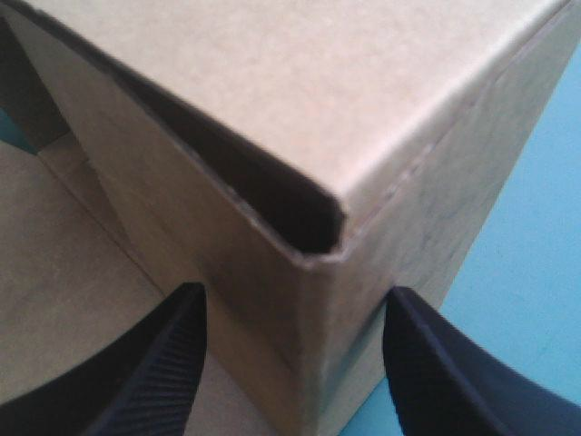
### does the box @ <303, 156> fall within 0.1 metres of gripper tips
yep

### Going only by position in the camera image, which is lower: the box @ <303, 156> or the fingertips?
the fingertips

